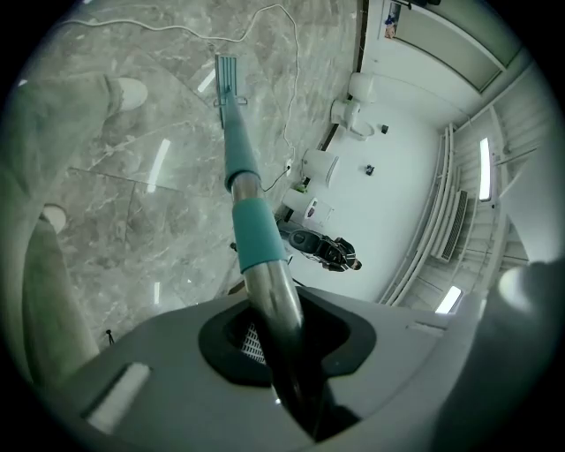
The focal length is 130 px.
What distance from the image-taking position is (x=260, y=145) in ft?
2.875

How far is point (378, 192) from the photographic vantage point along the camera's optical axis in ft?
7.220

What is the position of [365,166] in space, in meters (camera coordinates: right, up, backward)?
(1.644, 1.170, -2.247)

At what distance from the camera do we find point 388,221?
2153 millimetres

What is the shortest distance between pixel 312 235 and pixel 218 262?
128.1 centimetres

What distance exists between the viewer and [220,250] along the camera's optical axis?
110.7 cm

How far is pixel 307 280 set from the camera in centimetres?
260.6

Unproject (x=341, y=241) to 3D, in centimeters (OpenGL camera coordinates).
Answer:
(88.6, -23.8, -190.4)

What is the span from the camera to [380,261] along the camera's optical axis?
220.8 cm

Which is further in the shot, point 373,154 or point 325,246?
point 373,154

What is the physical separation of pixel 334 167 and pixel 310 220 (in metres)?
0.904

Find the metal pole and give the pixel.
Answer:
(274, 305)

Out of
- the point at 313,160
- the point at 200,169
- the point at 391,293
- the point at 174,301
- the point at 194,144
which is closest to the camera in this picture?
the point at 194,144

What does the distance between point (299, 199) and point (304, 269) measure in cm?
147.5

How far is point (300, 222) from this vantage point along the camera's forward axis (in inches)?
90.79

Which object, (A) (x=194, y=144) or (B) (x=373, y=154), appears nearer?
(A) (x=194, y=144)

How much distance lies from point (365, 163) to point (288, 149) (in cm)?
191.0

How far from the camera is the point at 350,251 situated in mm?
1853

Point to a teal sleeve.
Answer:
[258,234]
